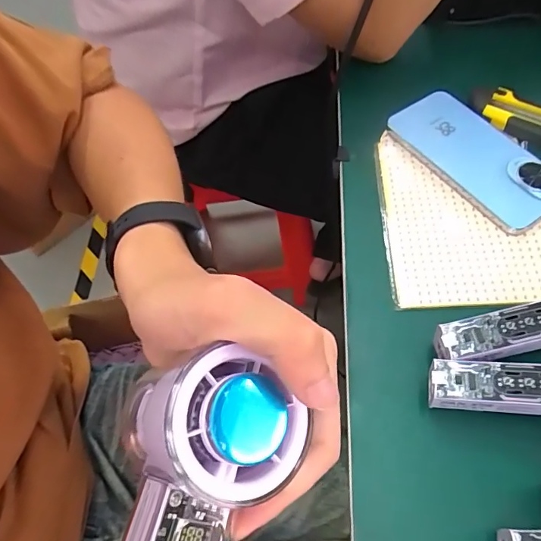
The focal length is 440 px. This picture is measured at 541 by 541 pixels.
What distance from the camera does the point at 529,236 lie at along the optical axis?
1.088 feet

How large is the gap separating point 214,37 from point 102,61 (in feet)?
0.810

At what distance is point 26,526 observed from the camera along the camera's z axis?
353 mm

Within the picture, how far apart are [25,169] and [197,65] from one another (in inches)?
13.32

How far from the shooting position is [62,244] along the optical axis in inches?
50.99

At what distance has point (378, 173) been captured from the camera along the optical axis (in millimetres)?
390

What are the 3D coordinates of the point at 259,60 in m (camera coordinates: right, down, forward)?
(-0.009, -0.274, 0.617)

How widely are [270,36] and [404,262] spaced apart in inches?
15.38

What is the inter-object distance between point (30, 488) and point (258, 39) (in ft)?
1.782

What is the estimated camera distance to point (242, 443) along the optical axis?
0.486 ft

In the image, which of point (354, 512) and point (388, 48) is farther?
point (388, 48)

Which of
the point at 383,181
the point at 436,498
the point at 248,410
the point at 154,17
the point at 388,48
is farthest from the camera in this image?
the point at 154,17

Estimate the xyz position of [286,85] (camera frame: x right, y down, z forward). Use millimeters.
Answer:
(27, -253, 639)

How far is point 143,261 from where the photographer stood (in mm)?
211

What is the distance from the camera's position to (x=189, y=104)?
2.106 feet

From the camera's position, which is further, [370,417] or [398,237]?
[398,237]

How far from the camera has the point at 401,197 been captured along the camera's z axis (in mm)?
366

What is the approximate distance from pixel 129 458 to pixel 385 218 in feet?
1.073

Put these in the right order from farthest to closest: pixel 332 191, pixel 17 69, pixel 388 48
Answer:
pixel 332 191
pixel 388 48
pixel 17 69

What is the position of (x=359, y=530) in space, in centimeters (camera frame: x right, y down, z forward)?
(5.3, 15.4, 24.1)

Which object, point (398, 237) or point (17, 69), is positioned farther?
point (398, 237)

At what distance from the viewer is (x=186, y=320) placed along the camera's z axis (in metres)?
0.162

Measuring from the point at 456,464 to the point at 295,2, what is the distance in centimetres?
39.9
